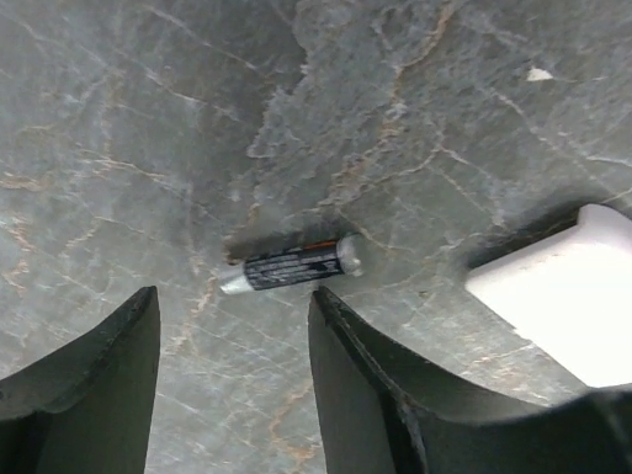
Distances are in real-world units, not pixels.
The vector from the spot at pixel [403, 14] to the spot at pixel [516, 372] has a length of 4 inches.
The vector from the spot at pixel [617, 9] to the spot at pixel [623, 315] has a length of 3 inches.
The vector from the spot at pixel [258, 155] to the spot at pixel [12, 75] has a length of 3 inches.
